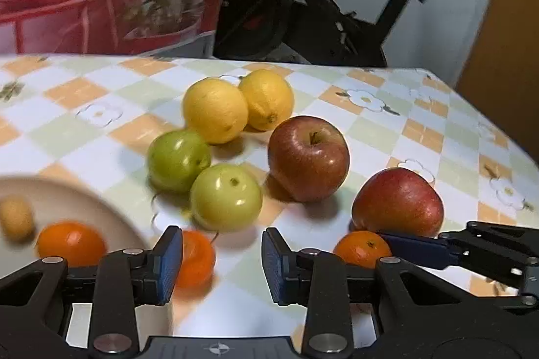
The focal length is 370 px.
Grasp planning: width of the red apple at (307, 150)?
Best guess: 6.5 centimetres.
If you stretched a string from the small orange at (359, 247) straight to the red apple at (307, 150), how long would it be?
Roughly 8.3 centimetres in a straight line.
Estimate how far the exercise bike at (261, 18) lies from the plate at (57, 206) in the physical scene.
Close to 129.2 centimetres.
Compare the depth of the exercise bike and the small orange at (359, 247). Which is farther?
It's the exercise bike.
